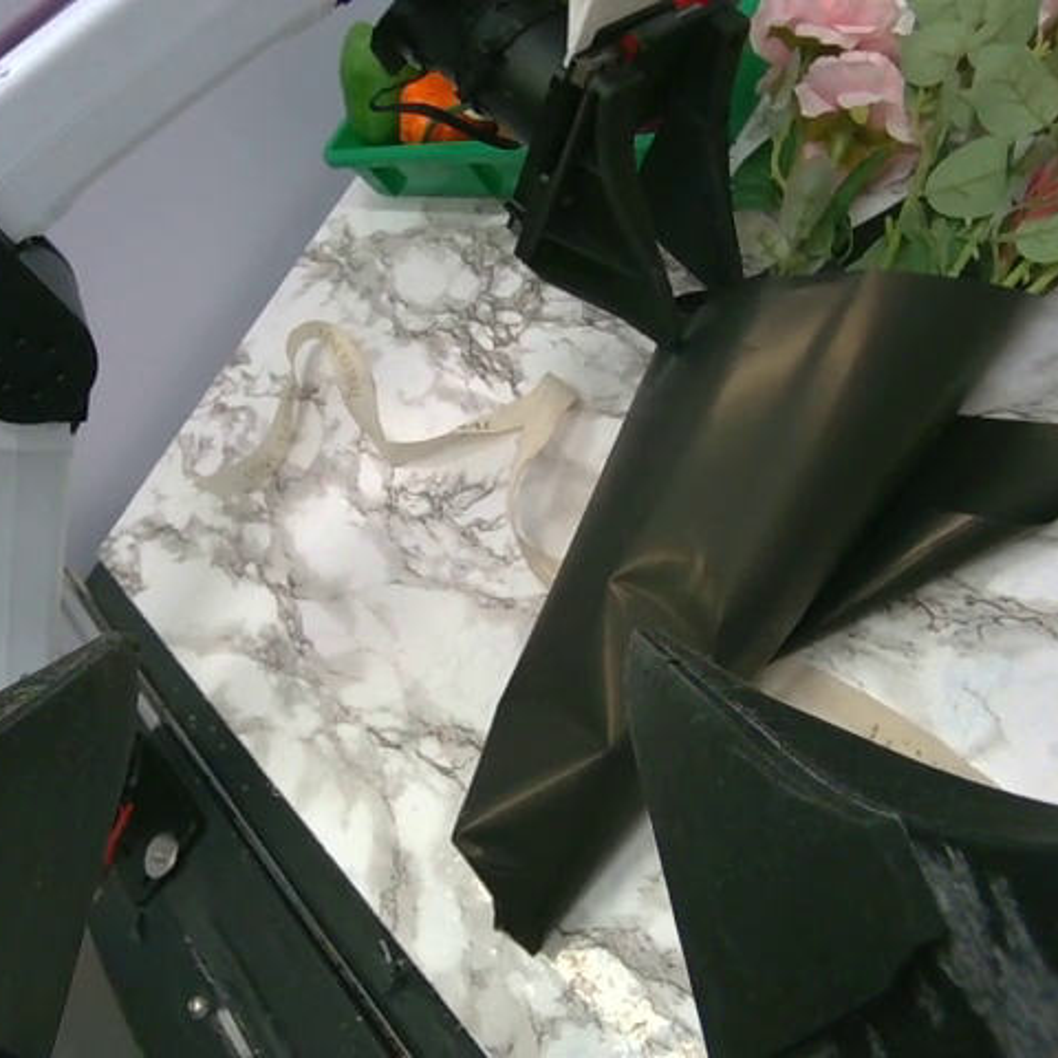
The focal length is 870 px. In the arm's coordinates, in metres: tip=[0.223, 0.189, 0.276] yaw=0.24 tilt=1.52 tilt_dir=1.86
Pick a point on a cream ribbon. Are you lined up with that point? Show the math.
Cream ribbon: pixel (532, 417)
Where the gripper would land, going straight down: (819, 918)
Error right in the image ≈ -0.089 m
Error up in the image ≈ 0.299 m
Image right, in the arm's axes = (cos(yaw), sin(yaw)) = (cos(0.24), sin(0.24)) = (0.971, 0.238)
Image up, in the arm's axes = (-sin(yaw), cos(yaw)) = (-0.238, 0.971)
Move = error right × image right + error up × image up = -0.089 × (0.971, 0.238) + 0.299 × (-0.238, 0.971) = (-0.158, 0.269) m
New position = tip + move = (0.223, 0.189) + (-0.158, 0.269) = (0.065, 0.458) m
Length of the move = √((-0.158)² + 0.269²) = 0.312 m
Lined up (within 0.02 m)? 0.312 ≥ 0.02, so no
